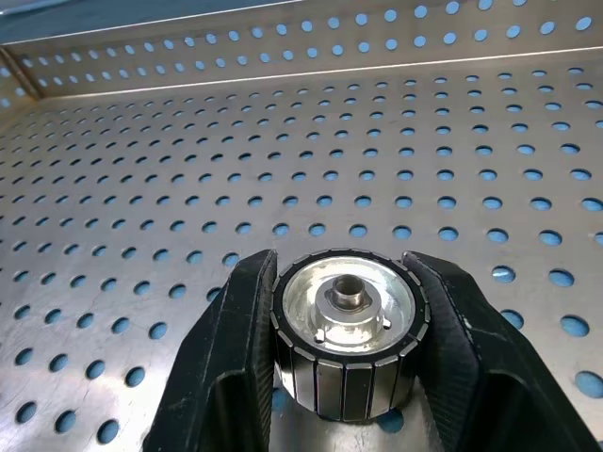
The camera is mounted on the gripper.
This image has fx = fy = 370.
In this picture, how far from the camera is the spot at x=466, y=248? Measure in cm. About 13.6 centimeters.
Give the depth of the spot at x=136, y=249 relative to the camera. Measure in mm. 170 millimeters or so.
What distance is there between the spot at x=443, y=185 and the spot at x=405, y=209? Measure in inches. 0.8 inches
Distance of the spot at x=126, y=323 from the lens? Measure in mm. About 142 millimeters.
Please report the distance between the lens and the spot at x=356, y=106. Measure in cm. Roughly 21.3 centimeters.
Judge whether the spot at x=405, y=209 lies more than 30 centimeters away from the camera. No
